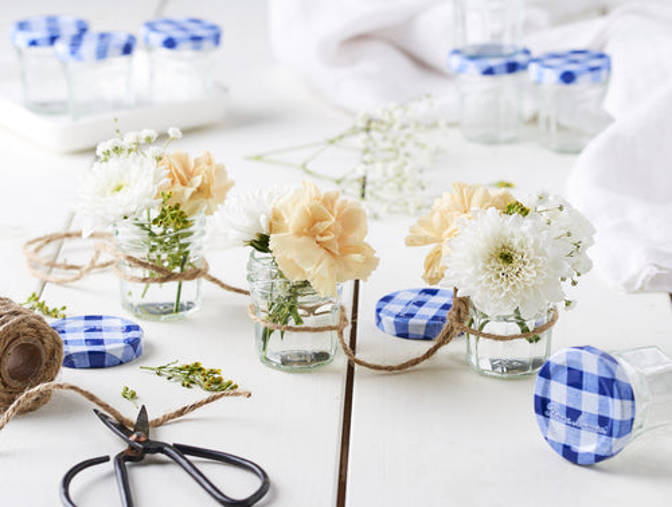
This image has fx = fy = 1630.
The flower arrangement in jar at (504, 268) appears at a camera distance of 68 cm.
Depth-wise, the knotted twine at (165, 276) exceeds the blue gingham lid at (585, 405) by 13 cm.
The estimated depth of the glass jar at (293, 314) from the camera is 72 cm.
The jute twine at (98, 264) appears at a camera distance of 86 cm.
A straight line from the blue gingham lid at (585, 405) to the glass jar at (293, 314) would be 14 cm long.
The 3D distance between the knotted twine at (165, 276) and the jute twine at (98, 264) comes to 9 cm.
